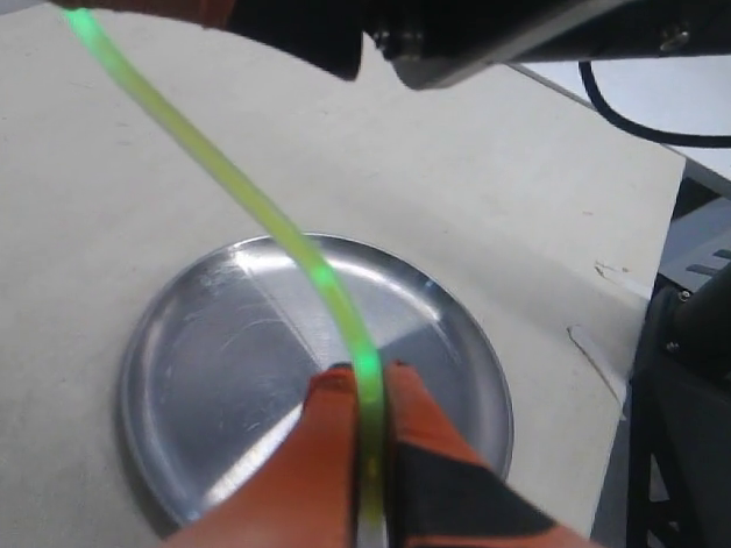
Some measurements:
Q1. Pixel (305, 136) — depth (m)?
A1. I'd estimate 0.623 meters.

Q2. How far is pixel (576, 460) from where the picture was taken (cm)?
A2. Roughly 43.9 centimeters from the viewpoint.

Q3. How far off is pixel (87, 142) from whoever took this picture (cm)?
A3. I'd say 52.0 centimeters.

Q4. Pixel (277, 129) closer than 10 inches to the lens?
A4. No

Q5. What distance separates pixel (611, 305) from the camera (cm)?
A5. I'd estimate 57.5 centimeters.

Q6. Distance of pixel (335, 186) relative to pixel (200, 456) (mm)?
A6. About 306 millimeters, straight-line.

